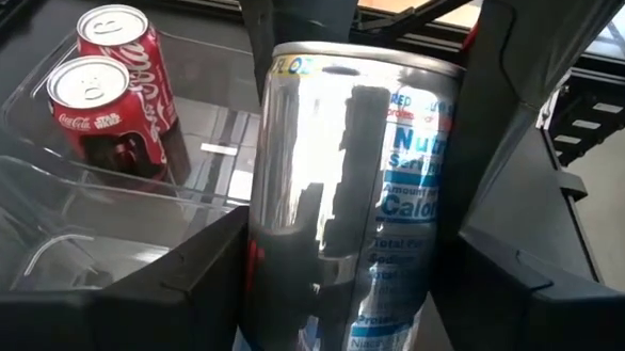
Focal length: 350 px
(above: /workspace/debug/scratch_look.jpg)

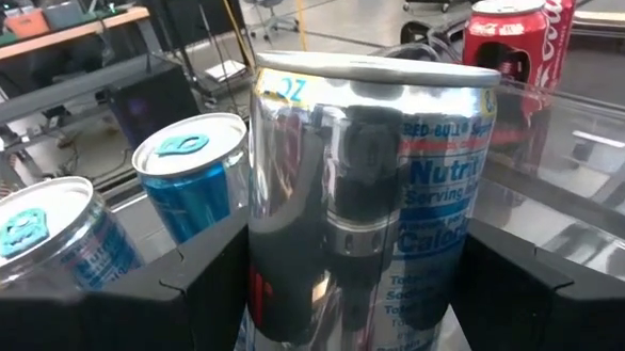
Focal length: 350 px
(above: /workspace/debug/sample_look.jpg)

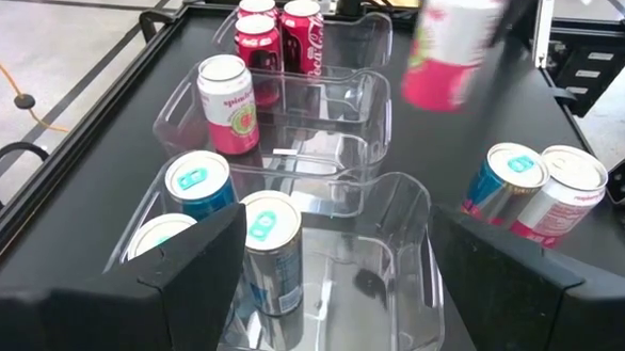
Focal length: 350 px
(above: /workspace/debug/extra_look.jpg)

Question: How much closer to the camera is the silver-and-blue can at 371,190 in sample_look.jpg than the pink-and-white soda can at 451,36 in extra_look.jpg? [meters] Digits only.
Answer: 0.159

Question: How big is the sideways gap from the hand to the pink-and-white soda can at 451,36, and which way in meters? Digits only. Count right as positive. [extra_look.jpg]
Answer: 0.082

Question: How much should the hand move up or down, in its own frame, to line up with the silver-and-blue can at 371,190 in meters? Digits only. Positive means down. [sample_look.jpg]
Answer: -0.027

